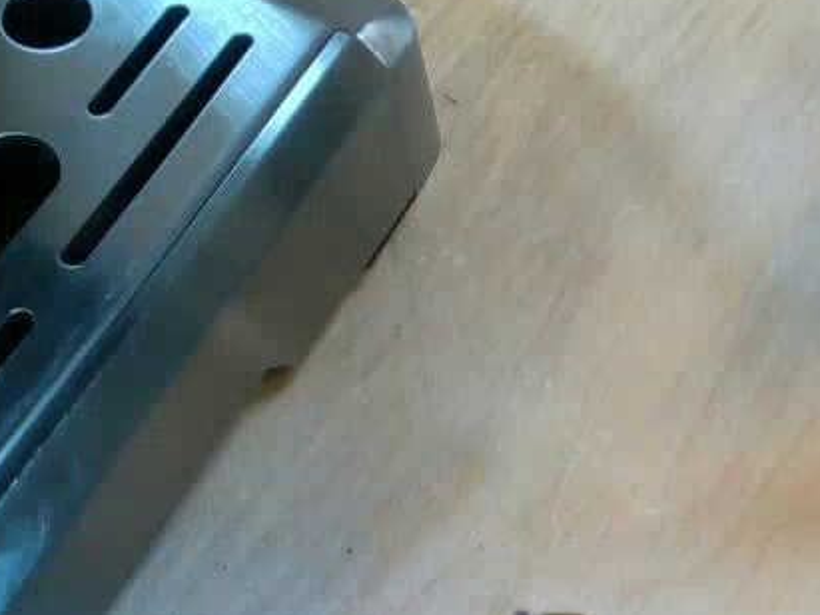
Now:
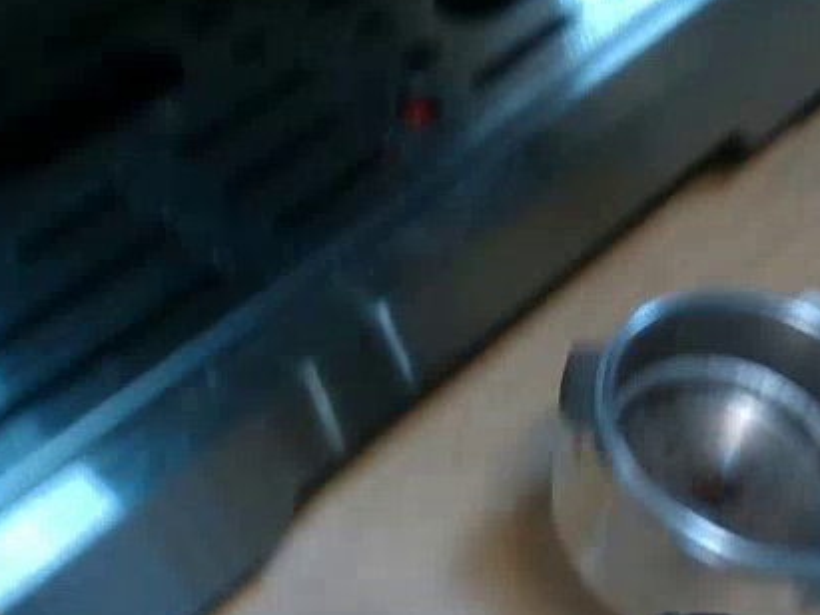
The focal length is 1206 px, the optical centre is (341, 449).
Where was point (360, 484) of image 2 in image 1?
out of view
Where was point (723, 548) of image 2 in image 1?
out of view
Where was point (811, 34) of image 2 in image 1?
[335, 219]
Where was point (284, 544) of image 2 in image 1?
out of view
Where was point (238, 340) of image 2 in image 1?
out of view
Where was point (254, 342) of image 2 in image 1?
out of view
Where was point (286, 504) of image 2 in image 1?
out of view
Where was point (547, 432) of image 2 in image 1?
out of view
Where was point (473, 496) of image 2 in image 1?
out of view
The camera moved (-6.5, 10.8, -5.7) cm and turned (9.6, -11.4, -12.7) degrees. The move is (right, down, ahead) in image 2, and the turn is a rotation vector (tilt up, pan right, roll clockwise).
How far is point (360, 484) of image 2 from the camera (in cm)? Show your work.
In image 1: out of view, so can't triangulate
Depth ≈ 28.4 cm
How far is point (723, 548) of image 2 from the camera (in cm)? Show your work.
In image 1: out of view, so can't triangulate
Depth ≈ 19.8 cm
